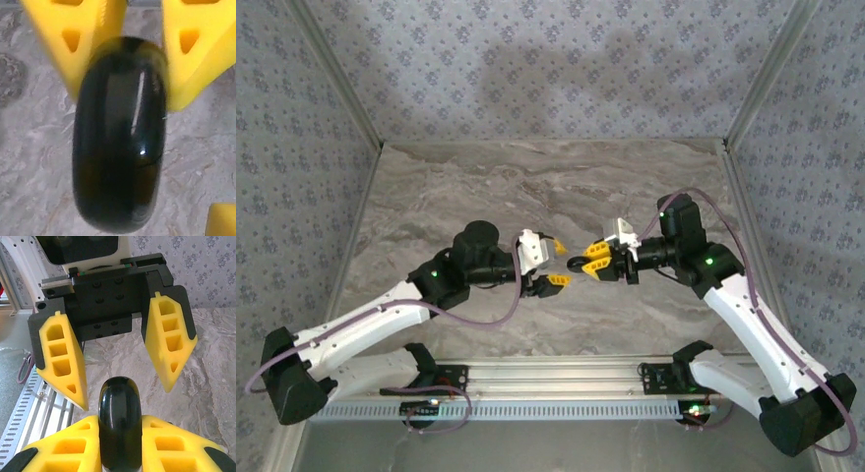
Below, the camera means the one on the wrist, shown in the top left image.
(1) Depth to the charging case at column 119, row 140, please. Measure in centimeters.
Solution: 7.8 centimeters
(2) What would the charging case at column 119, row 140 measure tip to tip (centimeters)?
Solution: 4.5 centimeters
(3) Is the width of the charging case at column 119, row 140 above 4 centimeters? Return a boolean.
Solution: false
